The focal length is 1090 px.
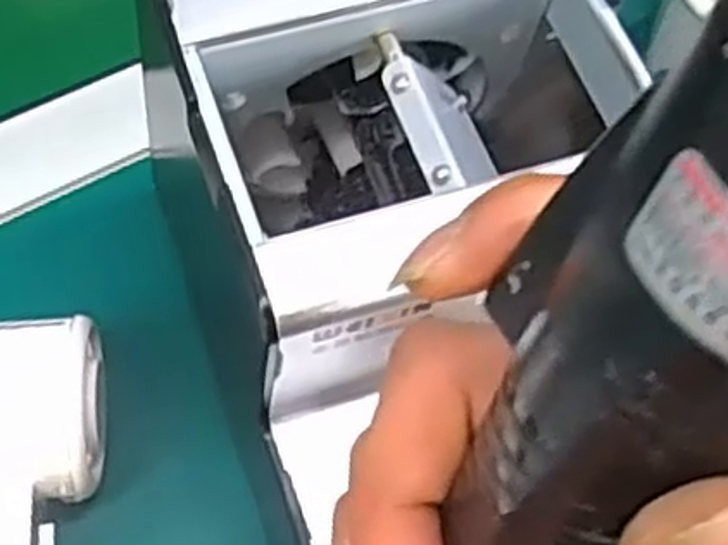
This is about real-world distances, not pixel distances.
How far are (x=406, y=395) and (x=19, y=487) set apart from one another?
0.19m

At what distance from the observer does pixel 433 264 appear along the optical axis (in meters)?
0.16

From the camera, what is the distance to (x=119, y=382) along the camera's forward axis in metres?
0.39

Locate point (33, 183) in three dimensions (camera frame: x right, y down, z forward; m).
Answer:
(-0.131, -0.035, 0.421)

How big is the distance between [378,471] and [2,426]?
18.3 centimetres

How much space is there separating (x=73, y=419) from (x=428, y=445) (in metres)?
0.18

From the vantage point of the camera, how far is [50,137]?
433 millimetres

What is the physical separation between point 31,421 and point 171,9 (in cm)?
13.5

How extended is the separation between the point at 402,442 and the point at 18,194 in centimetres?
28.1

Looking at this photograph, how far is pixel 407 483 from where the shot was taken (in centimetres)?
18.1

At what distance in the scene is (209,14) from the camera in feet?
0.92

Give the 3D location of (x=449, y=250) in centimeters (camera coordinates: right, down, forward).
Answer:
(1.2, -0.3, 15.7)

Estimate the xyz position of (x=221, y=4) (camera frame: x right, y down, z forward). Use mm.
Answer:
(-38, -71, 281)

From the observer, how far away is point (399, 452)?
18.2 centimetres

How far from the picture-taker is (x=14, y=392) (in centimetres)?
32.8

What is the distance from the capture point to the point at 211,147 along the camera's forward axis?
271mm

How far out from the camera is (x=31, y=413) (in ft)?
1.08
